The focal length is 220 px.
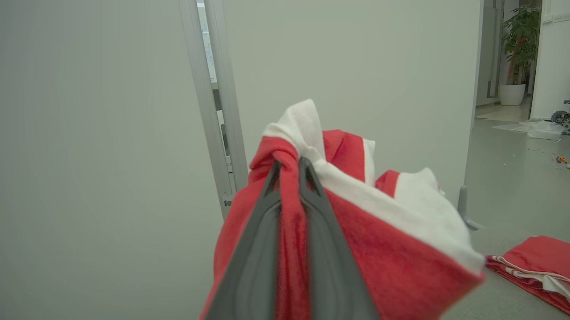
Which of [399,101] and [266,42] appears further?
[399,101]

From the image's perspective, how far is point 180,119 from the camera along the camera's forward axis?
1.494 ft

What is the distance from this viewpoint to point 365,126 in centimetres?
63.1

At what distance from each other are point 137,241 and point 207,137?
0.275 m

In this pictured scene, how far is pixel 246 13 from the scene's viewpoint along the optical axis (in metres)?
0.451

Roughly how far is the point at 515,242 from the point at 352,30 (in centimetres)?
62.2

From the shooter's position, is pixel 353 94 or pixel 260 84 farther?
pixel 353 94

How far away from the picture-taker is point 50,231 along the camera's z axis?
402 mm

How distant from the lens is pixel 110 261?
1.484ft

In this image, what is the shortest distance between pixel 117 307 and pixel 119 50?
0.556 meters

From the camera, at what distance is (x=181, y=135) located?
18.18 inches

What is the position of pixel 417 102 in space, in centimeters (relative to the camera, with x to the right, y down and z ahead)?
(42.2, -15.8, 68.6)

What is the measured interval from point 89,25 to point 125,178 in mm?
288

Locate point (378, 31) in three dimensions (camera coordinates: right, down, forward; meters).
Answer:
(0.243, -0.314, 0.559)

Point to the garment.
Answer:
(378, 249)

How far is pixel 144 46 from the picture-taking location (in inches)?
15.93

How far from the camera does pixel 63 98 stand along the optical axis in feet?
1.231

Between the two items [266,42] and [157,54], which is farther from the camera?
[266,42]
